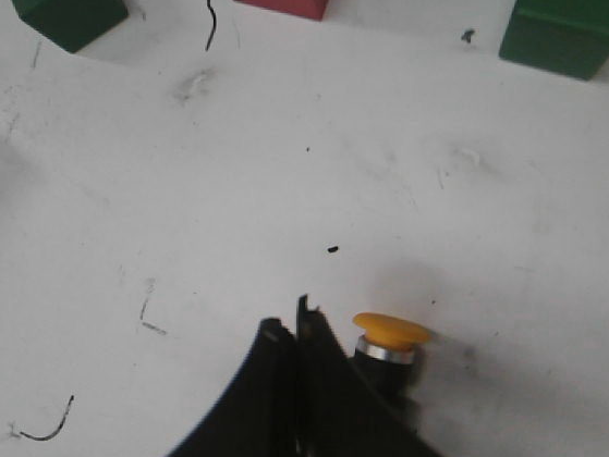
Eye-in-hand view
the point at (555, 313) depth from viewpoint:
0.278 m
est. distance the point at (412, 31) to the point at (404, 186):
0.091 m
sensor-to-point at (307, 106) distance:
0.315 m
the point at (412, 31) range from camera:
0.308 m
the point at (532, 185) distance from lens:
0.287 m
